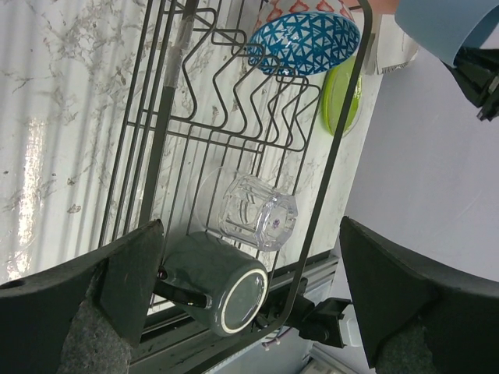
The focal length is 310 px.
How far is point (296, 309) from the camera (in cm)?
60.0
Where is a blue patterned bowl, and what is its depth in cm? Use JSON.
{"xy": [310, 42], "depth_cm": 36.0}
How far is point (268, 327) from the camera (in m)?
0.378
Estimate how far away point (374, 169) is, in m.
0.829
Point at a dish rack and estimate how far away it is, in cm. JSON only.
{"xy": [203, 113], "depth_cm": 34.7}
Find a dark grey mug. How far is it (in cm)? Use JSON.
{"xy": [203, 264], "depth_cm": 31.0}
